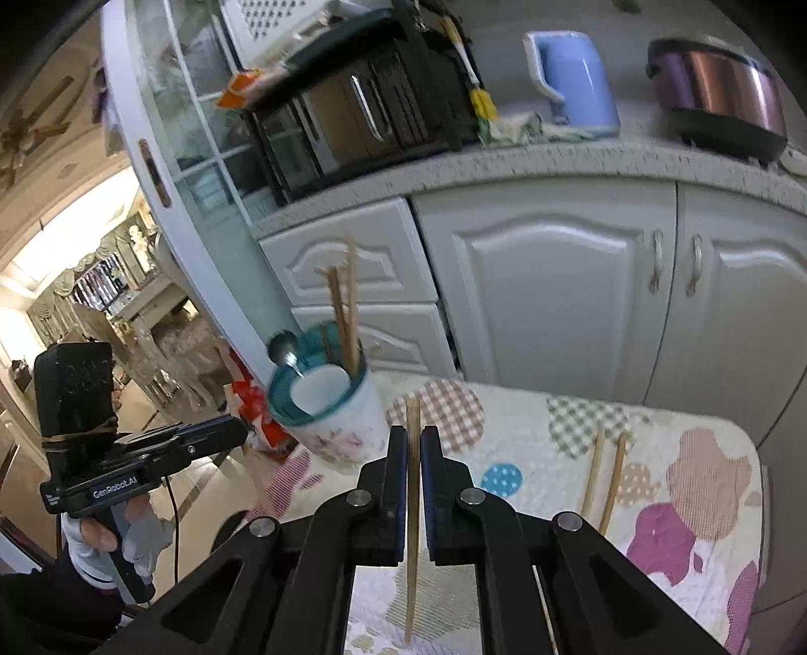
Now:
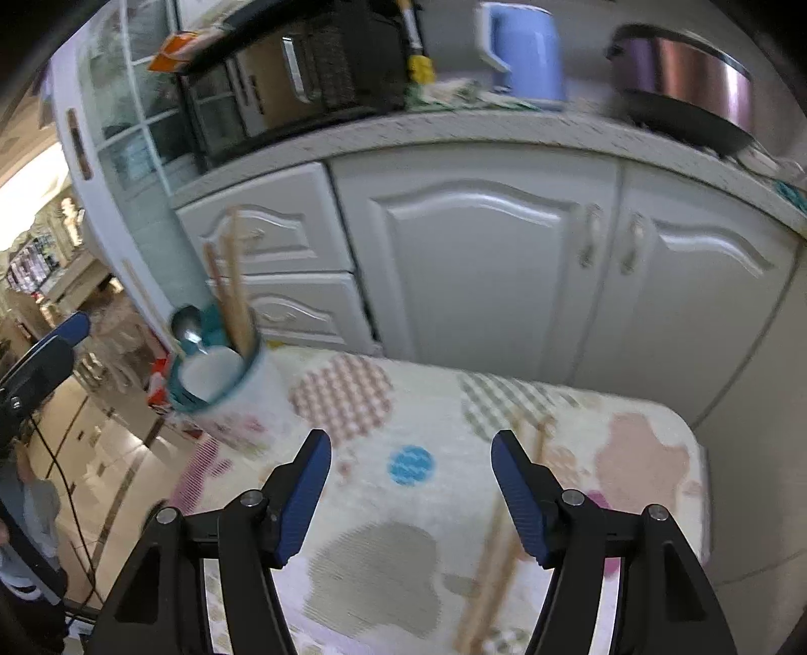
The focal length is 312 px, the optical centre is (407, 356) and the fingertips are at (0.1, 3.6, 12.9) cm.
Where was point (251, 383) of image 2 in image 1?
[355, 401]
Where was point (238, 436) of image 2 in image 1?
[338, 449]
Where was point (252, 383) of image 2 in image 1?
[356, 400]
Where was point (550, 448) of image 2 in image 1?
[627, 463]
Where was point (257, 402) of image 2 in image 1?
[359, 419]
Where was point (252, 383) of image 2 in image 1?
[356, 401]
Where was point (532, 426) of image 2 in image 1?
[611, 443]
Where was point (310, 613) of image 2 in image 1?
[392, 618]
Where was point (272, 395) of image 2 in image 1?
[372, 413]
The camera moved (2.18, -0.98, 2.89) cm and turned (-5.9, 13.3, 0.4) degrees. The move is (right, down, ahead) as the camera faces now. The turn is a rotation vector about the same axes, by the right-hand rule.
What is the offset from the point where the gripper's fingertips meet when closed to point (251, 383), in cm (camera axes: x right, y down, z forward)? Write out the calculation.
In image 1: (355, 401)
Lens distortion: too large to triangulate
Depth ≈ 24.6 cm
Right of the camera ≈ -13.5 cm
Down from the camera ≈ 2.3 cm
From the fingertips = (right, down, depth) - fingertips = (-13.5, 2.3, 24.6) - (0.1, 3.6, 12.9) = (-13.6, -1.3, 11.7) cm
Between the fingers? no
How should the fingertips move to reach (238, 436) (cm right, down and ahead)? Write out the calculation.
In image 1: (338, 449)
Lens distortion: too large to triangulate
Depth ≈ 26.1 cm
Right of the camera ≈ -16.2 cm
Down from the camera ≈ 7.6 cm
From the fingertips = (right, down, depth) - fingertips = (-16.2, 7.6, 26.1) - (0.1, 3.6, 12.9) = (-16.3, 4.0, 13.2) cm
Between the fingers? no
